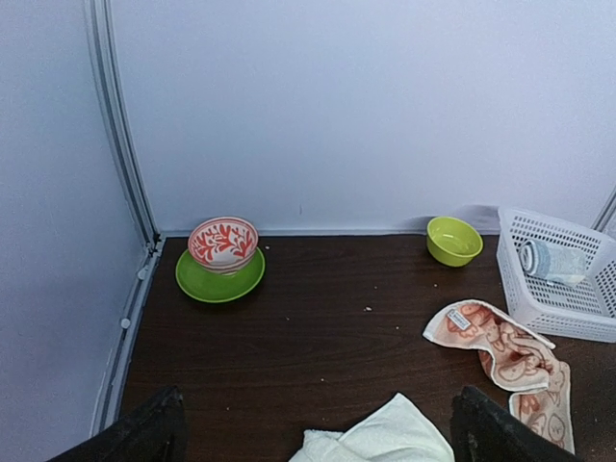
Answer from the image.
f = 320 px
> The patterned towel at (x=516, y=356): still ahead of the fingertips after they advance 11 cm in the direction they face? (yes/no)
yes
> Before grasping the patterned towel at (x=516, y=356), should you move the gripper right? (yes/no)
yes
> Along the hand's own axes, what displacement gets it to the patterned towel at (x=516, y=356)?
right: 28.7 cm; down: 22.7 cm; forward: 22.6 cm
